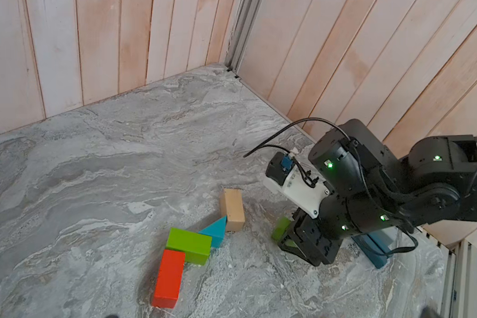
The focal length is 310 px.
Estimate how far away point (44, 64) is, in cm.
45.0
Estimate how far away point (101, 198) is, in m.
0.448
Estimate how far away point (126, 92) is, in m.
0.604
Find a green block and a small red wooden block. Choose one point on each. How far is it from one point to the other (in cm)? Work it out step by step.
Green block: at (190, 243), depth ≈ 42.7 cm
Small red wooden block: at (166, 294), depth ≈ 37.3 cm
Difference across the image ≈ 4.6 cm
Depth difference = 42.7 - 37.3 = 5.4 cm
Total distance = sqrt(difference across the image^2 + depth difference^2) = sqrt(4.6^2 + 5.4^2) = 7.1 cm
